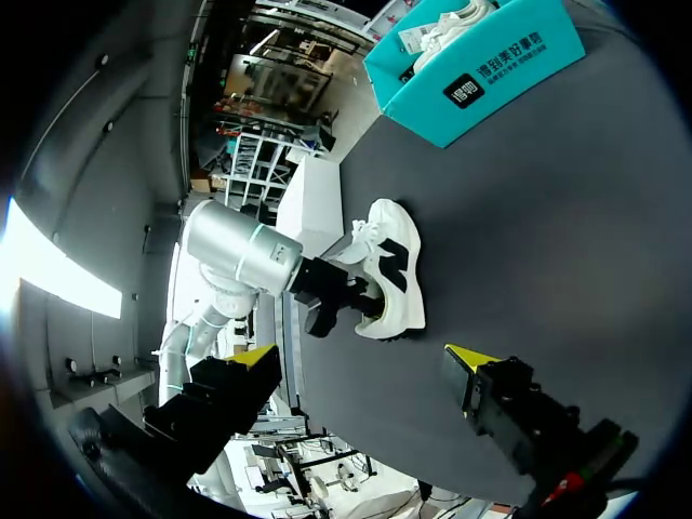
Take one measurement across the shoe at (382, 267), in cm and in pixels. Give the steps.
Physical span ≈ 21.9 cm
Opposite edges: (367, 221), (403, 331)
Span in pixels = √((403 - 367)² + (331 - 221)²) = 116 px
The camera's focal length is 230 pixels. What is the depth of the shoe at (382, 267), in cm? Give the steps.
Depth = focal length × physical span / span in pixels = 230 × 21.9 / 116 = 43.4 cm
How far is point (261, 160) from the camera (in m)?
3.755
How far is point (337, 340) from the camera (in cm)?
67.9
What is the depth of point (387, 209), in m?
0.450
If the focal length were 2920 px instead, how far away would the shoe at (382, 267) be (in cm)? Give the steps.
Depth = focal length × physical span / span in pixels = 2920 × 21.9 / 116 = 551.3 cm
